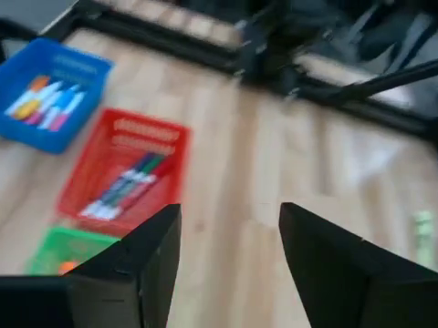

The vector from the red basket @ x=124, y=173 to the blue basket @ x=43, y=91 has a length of 7 in.
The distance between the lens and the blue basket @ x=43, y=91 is 16 in.
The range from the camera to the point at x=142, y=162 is 15 in.
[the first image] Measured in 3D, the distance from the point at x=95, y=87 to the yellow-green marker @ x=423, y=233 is 20 in.
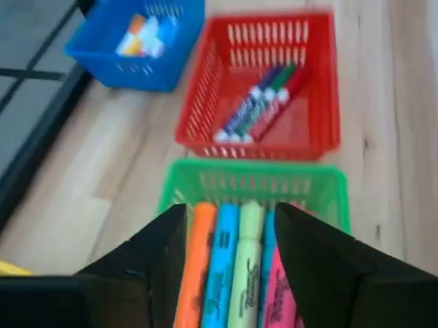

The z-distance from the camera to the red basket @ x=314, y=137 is 10 in.
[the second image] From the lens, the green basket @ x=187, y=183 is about 8 in away.
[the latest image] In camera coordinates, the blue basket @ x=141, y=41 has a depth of 14 in.
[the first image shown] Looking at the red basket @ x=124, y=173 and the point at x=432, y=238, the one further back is the point at x=432, y=238.
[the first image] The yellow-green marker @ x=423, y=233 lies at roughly 17 in from the camera.
